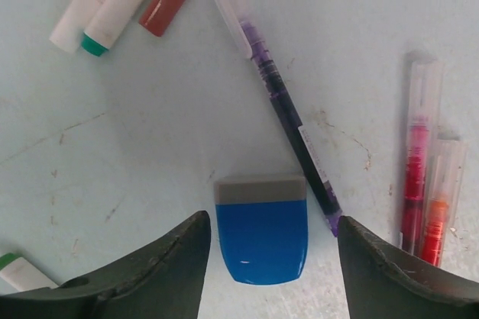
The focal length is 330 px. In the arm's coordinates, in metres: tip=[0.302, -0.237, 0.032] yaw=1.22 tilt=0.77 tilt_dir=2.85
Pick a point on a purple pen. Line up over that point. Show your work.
Purple pen: pixel (250, 41)
Where the gripper would land: (272, 222)
Offset right in the picture ≈ -0.011 m
Offset up in the picture ≈ 0.085 m
Picture right, in the arm's axes = (cos(yaw), sin(yaw)) = (cos(1.22), sin(1.22)) = (0.344, 0.939)
Picture up, in the arm's axes = (-sin(yaw), cos(yaw)) = (-0.939, 0.344)
Move = offset right × picture right + offset up × picture up = -0.011 × (0.344, 0.939) + 0.085 × (-0.939, 0.344) = (-0.084, 0.019) m
Target = tip + move = (0.302, -0.237) + (-0.084, 0.019) = (0.218, -0.218) m
Length of the move = √((-0.084)² + 0.019²) = 0.086 m
Already lined up (within 0.02 m)? 0.086 ≥ 0.02, so no
